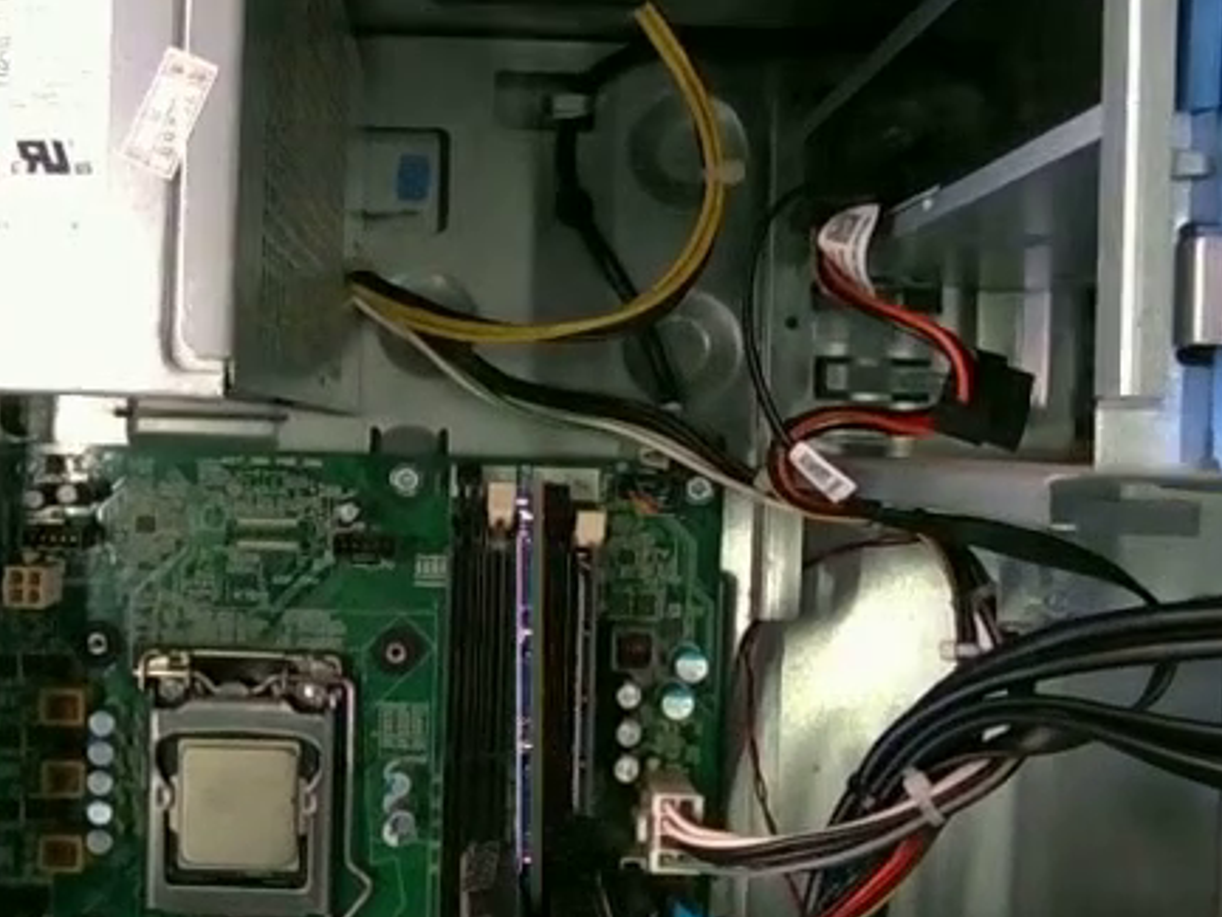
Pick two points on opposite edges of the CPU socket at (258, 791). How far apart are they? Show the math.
Actual span ≈ 4.5 cm
Opposite edges: (150, 791), (334, 791)
Span in pixels = 334 - 150 = 184 px
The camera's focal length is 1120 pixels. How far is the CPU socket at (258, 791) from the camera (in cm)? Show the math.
Depth = focal length * actual span / span in pixels = 1120 * 4.5 / 184 = 27.4 cm
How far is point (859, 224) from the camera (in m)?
0.218
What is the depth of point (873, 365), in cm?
28.2
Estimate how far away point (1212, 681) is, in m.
0.289
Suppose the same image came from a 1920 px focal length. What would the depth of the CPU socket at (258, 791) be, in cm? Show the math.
Depth = focal length * actual span / span in pixels = 1920 * 4.5 / 184 = 47.0 cm
